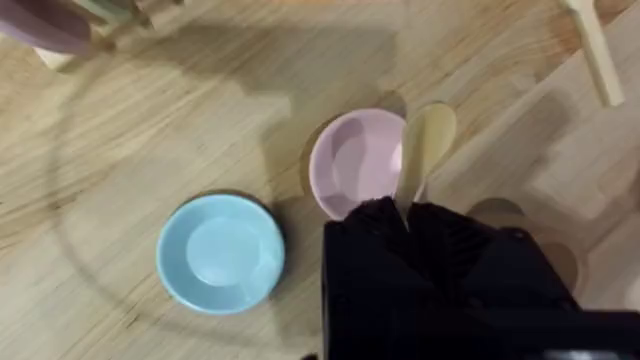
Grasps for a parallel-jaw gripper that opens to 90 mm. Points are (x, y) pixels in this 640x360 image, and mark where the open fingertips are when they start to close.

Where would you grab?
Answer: [[153, 233], [289, 268]]

